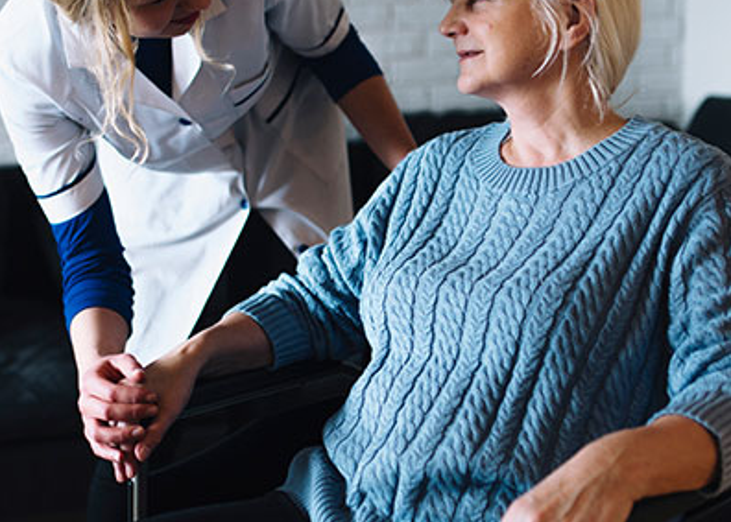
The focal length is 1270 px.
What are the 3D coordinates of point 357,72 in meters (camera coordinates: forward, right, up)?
(1.91, -0.01, 0.29)

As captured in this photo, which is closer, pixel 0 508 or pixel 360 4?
pixel 0 508

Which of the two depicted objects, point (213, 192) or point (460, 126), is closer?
point (213, 192)

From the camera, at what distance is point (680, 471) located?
119 centimetres

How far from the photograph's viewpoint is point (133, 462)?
1.44m

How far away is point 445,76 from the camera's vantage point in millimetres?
3504

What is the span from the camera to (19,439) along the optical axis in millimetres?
2451

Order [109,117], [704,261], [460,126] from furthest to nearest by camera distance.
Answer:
[460,126] → [109,117] → [704,261]

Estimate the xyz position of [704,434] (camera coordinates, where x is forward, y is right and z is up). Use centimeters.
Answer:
(121, 32, -16)

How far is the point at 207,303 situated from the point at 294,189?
0.23 meters

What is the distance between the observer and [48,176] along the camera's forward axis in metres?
1.72

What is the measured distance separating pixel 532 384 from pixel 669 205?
24 centimetres

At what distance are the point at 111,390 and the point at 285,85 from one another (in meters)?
0.68

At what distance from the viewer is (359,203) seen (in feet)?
10.5

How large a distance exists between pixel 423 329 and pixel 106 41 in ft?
1.64

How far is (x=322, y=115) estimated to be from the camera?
200 cm

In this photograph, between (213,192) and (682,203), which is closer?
(682,203)

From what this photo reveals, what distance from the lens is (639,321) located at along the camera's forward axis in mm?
1365

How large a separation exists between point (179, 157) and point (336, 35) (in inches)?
11.7

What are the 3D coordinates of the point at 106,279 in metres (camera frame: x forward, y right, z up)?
(1.70, -0.35, -0.03)

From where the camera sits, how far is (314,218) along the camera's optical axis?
6.46 feet

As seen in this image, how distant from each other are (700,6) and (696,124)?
43 centimetres

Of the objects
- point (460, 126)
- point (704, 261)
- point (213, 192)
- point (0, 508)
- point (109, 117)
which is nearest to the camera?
point (704, 261)
